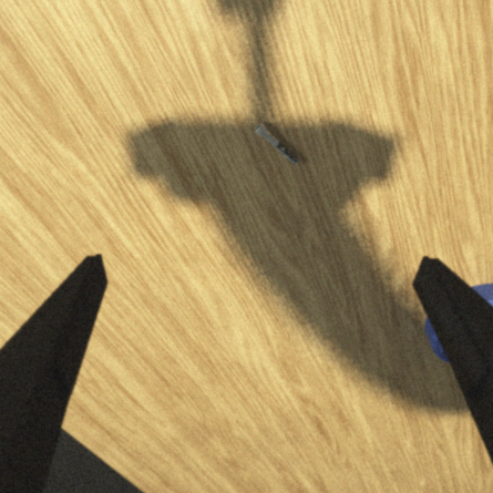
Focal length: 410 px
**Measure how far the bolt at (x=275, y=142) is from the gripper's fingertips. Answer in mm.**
About 157 millimetres straight-line.

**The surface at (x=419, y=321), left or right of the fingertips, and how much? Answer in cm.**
From here, 16.0 centimetres to the right.

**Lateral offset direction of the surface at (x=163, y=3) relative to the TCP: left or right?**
Pretty sure it's left.

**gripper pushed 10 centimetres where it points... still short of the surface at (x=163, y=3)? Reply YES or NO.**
YES.

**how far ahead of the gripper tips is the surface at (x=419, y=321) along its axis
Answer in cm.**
15.1 centimetres along the approach axis.

